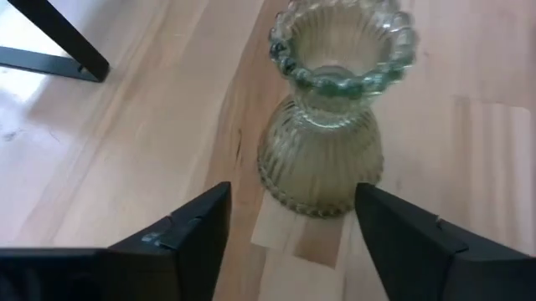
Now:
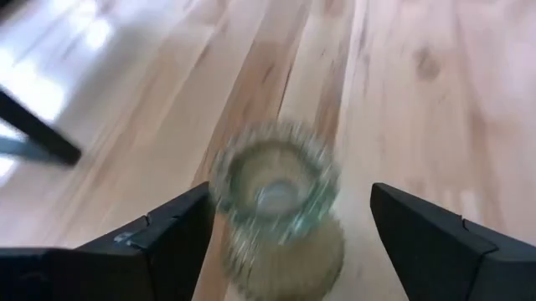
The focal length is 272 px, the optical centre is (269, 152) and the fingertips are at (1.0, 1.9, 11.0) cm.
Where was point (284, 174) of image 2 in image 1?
[342, 63]
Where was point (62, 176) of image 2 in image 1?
[93, 90]
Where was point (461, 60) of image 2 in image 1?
out of view
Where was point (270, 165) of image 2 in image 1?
[326, 50]
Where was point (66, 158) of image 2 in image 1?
[95, 74]
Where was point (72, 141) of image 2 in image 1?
[102, 54]
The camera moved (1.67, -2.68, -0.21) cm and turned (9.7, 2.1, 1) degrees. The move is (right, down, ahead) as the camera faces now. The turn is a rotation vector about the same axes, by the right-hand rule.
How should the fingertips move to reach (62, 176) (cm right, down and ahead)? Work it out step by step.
Match in image 1: (93, 90)
Lens distortion: small
Corrected for the turn = (93, 90) rotated by (-9.7, -2.1, -1) degrees = (82, 139)
Parallax in y = 139 - 176 = -37 px
Pixels from centre = 139 - 152 = -13 px
Depth = (focal length × move down - pixels from centre × move ahead) / parallax = (272 × (-2.68) - (-13) × (-0.21)) / (-37) = (-728.96 - 2.73) / (-37) = -731.69 / (-37) = 19.8 cm
Right of the camera ≈ -15.3 cm
Down from the camera ≈ 1.8 cm
Offset = (right, down, depth) - fingertips = (-15.3, 1.8, 19.8) - (1.0, 1.9, 11.0) = (-16.3, -0.1, 8.8) cm
Between the fingers? no
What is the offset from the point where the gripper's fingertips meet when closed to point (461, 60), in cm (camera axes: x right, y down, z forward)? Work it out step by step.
Match in image 1: out of view, so can't triangulate
Estimated depth ≈ 22.5 cm
Right of the camera ≈ 16.1 cm
Down from the camera ≈ -7.8 cm
Offset = (right, down, depth) - fingertips = (16.1, -7.8, 22.5) - (1.0, 1.9, 11.0) = (15.1, -9.7, 11.5) cm
Between the fingers? no
